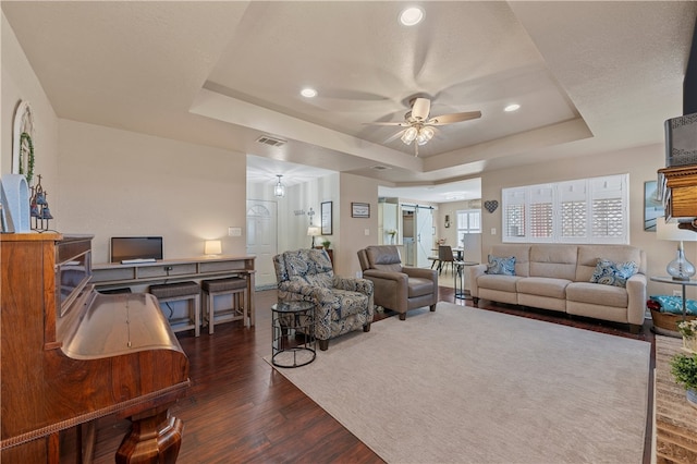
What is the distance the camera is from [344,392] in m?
2.16

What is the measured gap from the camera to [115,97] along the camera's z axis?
2488 millimetres

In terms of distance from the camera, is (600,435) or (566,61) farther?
(566,61)

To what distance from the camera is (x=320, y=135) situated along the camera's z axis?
3.88 metres

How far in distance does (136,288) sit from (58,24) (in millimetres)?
2520

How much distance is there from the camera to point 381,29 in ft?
6.63

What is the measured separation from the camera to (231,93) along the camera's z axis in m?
2.96

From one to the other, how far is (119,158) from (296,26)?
260 cm

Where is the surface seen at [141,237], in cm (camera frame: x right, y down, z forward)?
(-236, 7, 328)

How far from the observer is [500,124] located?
12.7 feet

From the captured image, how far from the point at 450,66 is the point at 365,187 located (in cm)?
380

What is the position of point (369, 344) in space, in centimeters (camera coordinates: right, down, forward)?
(22, 119, 305)

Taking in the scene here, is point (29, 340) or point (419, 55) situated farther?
point (419, 55)

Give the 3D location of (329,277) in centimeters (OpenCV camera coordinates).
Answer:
(-25, 59, 374)

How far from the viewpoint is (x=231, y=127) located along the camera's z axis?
3.17m

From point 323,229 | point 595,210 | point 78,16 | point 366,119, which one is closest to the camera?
point 78,16

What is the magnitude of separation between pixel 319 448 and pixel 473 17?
2.83m

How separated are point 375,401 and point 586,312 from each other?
3.30 m

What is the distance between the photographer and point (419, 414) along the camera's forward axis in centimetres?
190

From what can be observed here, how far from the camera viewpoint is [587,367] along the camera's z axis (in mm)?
2527

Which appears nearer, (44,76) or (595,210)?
(44,76)

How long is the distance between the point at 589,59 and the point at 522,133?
2311 mm

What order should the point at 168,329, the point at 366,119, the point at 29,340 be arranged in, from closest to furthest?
the point at 29,340
the point at 168,329
the point at 366,119
